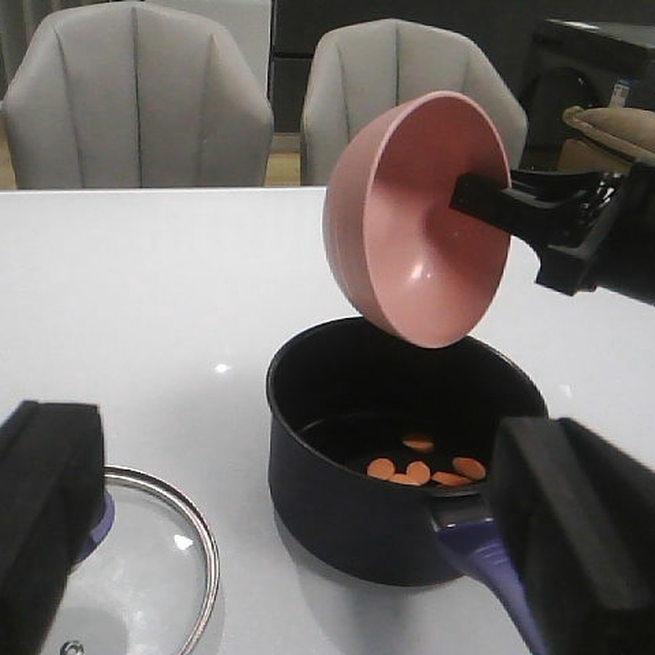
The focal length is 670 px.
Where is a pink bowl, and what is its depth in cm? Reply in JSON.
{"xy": [418, 265], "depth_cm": 40.5}
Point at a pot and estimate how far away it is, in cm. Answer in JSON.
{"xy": [351, 388], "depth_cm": 50.7}
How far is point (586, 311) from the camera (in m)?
0.70
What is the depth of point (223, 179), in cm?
133.6
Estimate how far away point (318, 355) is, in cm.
47.8
